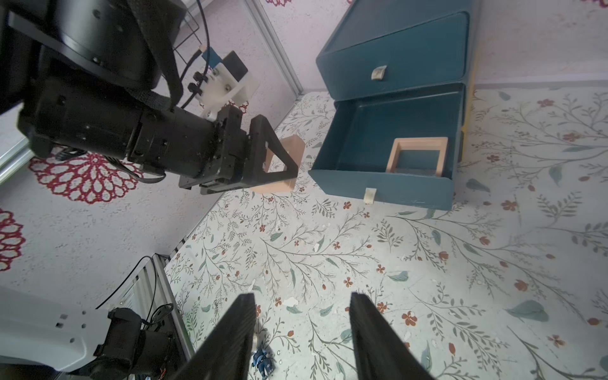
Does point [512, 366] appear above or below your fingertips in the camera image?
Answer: below
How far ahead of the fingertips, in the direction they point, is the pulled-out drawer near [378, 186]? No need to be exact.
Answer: 0.19 m
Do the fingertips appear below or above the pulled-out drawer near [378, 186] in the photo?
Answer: below
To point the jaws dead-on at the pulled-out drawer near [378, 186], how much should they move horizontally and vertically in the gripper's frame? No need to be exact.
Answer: right by 0.10 m, down by 0.04 m
